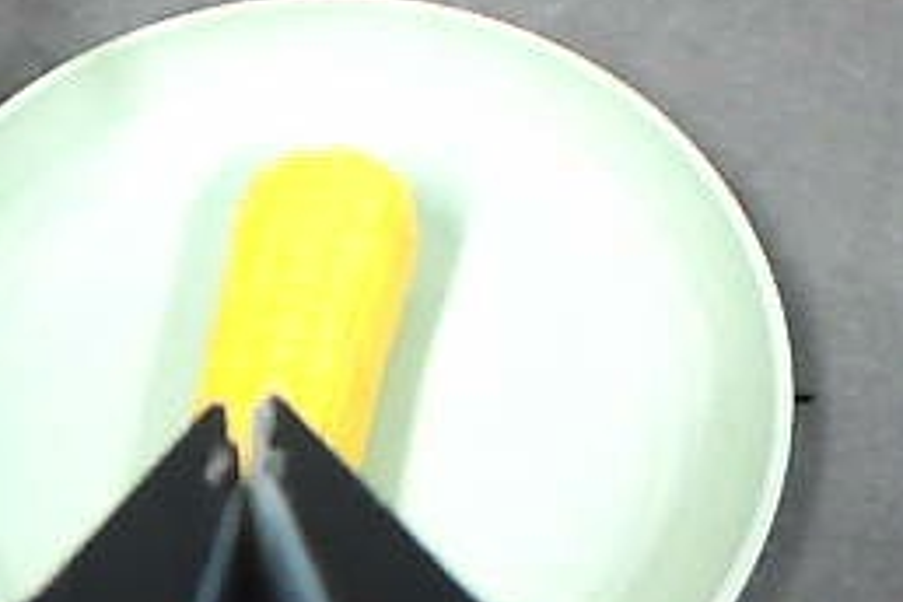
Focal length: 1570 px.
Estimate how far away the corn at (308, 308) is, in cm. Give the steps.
Actual span ≈ 3.9 cm
Endpoints: (220, 291), (398, 327)
Span in pixels = √((398 - 220)² + (327 - 291)²) = 182 px
Depth = focal length · actual span / span in pixels = 1570 · 3.9 / 182 = 33.6 cm
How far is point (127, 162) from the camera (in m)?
0.391
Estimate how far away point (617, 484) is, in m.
0.328
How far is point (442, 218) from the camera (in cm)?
37.5
